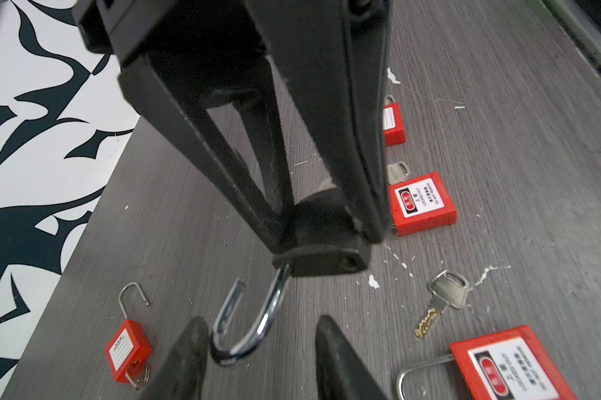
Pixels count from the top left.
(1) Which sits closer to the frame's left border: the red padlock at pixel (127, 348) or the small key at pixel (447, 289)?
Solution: The red padlock.
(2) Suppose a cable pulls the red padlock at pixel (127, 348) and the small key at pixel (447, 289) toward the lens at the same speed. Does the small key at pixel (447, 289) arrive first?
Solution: Yes.
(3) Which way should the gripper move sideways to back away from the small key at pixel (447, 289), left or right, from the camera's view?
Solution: Left.
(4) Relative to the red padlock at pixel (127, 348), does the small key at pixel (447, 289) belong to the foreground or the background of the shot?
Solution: The foreground.
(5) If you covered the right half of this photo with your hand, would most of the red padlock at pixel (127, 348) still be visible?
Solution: Yes.
